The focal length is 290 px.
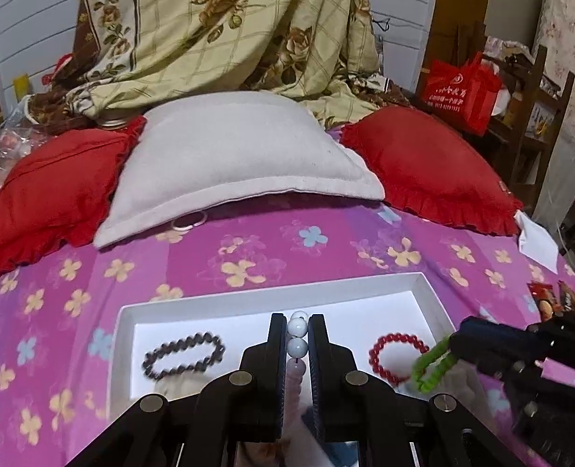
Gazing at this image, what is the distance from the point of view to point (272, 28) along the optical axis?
0.627m

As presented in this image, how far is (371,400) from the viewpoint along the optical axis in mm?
64

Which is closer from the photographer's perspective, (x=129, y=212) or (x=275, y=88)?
(x=129, y=212)

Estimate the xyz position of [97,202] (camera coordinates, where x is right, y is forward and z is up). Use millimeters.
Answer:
(-281, 359, 51)

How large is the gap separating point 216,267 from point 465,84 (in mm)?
1174

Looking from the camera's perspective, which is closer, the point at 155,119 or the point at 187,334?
the point at 187,334

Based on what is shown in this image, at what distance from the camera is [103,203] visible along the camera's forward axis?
35.7 centimetres

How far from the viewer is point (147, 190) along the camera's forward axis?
1.136 ft

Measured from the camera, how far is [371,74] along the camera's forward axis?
922 millimetres

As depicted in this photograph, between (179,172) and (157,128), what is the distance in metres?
0.119

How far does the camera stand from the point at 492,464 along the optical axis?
0.037 m

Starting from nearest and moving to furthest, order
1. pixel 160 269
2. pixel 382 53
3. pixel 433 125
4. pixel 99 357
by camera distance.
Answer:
pixel 99 357, pixel 160 269, pixel 433 125, pixel 382 53

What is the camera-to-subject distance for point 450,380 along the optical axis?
21.2 centimetres

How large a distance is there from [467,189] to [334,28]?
67.1cm

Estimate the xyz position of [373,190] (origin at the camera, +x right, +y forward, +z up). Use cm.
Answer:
(13.0, 42.0, 6.7)

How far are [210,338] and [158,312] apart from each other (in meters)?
0.060

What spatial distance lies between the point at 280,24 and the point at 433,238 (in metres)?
0.745

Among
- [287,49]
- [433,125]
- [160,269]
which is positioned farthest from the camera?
[287,49]

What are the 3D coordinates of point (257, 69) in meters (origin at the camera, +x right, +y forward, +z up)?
(-0.094, 0.782, 0.505)

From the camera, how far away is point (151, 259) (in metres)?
0.338

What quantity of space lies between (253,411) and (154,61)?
2.914ft

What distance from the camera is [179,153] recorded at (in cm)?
36.3

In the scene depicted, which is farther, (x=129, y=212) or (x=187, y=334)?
(x=129, y=212)
